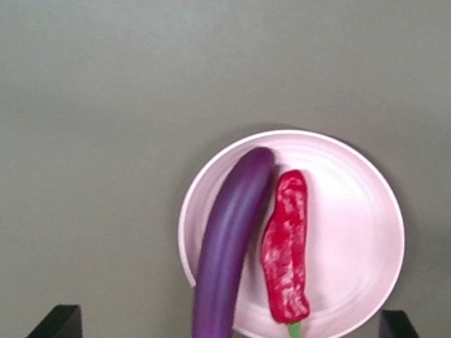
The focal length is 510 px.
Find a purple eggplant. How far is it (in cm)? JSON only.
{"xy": [225, 260], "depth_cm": 41.7}
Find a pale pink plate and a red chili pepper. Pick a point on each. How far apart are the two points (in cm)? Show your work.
Pale pink plate: pixel (358, 222), depth: about 45.6 cm
Red chili pepper: pixel (285, 260), depth: about 42.8 cm
Offset in the image plane: about 7.3 cm
Depth offset = 45.6 - 42.8 = 2.8 cm
Total distance = sqrt(offset in the image plane^2 + depth offset^2) = sqrt(7.3^2 + 2.8^2) = 7.8 cm
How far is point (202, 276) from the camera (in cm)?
42.5
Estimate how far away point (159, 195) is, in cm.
48.2
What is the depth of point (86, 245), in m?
0.50
